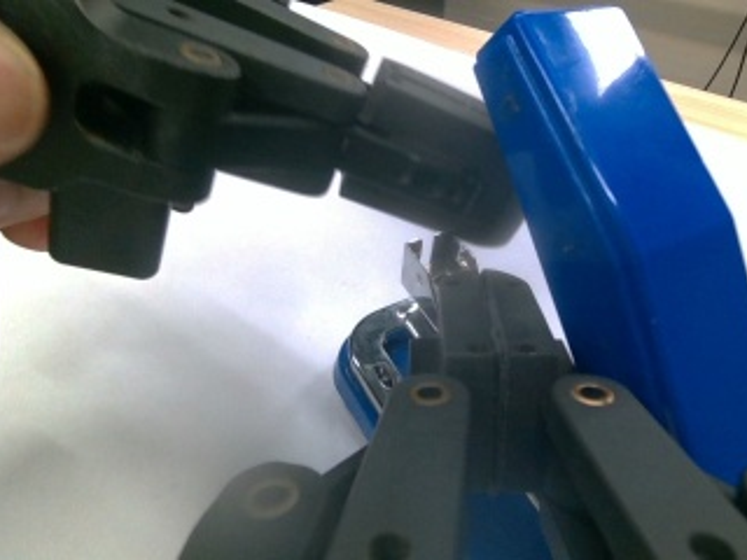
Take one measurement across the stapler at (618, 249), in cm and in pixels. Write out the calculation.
True size: about 3.1 cm
Opposite edges: (547, 274), (730, 211)
Size in pixels = sqrt((730 - 547)^2 + (274 - 211)^2) = 194 px
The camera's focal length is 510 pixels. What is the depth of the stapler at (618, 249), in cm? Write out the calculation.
Depth = focal length * true size / size in pixels = 510 * 3.1 / 194 = 8.1 cm
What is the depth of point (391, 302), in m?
0.18
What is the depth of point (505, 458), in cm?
9.2
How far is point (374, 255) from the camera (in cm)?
19.6
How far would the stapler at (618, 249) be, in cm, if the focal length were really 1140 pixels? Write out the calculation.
Depth = focal length * true size / size in pixels = 1140 * 3.1 / 194 = 18.2 cm
